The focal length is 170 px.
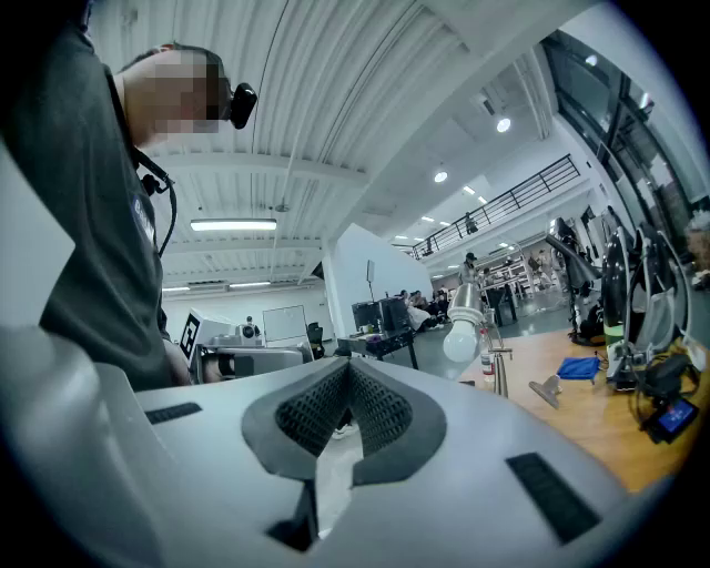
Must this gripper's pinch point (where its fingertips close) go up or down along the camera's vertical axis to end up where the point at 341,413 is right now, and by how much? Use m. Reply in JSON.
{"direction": "down", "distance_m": 0.032}

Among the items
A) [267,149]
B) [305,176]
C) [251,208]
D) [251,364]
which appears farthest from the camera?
[251,208]

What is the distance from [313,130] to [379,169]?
0.849 metres

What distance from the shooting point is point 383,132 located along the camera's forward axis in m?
1.435

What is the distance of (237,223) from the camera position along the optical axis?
1.890 m

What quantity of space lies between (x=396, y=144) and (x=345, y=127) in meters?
0.552

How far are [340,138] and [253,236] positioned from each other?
2305mm

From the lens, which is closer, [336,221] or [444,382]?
[444,382]

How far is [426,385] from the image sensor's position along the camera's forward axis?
69mm

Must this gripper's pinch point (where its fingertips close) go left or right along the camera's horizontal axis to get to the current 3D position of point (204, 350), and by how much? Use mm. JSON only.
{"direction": "left", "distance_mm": 176}

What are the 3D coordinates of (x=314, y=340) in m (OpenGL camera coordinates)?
(-0.869, -1.318, -3.515)

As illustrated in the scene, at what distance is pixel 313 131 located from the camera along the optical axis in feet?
4.251

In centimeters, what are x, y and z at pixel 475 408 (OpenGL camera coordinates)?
(4.7, -5.0, -4.6)

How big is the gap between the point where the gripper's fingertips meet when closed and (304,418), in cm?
4.5

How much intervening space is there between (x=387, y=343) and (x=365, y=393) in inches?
63.59

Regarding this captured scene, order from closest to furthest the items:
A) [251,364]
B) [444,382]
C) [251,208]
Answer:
1. [444,382]
2. [251,364]
3. [251,208]

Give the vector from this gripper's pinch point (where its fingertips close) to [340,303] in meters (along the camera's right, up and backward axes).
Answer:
(-0.254, -0.380, -2.980)

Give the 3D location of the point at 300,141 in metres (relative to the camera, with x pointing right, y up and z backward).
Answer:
(-0.546, 1.409, -1.367)

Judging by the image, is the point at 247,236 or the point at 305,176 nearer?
the point at 305,176

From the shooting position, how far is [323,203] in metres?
2.424

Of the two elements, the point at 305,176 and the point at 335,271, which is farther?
the point at 335,271

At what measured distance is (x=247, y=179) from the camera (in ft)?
5.286

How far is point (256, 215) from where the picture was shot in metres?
2.257

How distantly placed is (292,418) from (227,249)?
354.7 cm

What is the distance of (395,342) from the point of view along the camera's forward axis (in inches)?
63.72

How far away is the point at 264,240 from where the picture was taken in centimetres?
299.2

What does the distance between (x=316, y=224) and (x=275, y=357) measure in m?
3.051
